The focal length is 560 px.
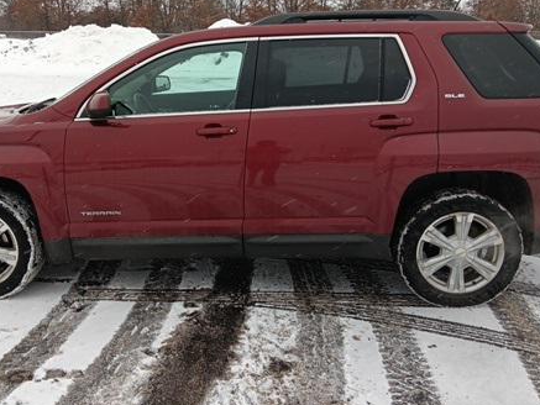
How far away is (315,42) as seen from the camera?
11.6 ft

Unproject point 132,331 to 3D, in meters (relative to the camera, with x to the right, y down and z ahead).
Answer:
(-0.83, 0.78, 3.35)

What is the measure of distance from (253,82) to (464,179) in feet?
4.95

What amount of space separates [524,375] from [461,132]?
4.63ft

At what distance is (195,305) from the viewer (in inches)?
145

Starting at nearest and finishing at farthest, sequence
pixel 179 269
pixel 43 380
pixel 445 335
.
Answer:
pixel 43 380 → pixel 445 335 → pixel 179 269

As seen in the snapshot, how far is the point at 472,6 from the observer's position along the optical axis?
5772cm

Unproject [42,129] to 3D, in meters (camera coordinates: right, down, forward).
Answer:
(-1.45, -0.47, 3.46)

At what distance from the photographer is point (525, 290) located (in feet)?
13.4

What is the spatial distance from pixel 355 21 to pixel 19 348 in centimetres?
290

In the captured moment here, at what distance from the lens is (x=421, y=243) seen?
3.61 meters

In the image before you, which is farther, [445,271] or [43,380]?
[445,271]

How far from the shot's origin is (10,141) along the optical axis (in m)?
3.47

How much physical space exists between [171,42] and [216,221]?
121 cm

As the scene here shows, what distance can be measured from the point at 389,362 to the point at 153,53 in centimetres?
235

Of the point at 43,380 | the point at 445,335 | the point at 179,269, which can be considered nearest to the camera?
the point at 43,380

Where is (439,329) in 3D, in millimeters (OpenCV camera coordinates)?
(1017, 762, 3481)

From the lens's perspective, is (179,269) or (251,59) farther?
(179,269)

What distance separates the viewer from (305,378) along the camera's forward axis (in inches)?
115

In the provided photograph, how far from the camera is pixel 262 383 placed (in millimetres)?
2873

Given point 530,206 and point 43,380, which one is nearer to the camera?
point 43,380

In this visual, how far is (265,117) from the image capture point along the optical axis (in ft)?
11.3

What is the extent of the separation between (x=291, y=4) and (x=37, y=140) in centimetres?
5800
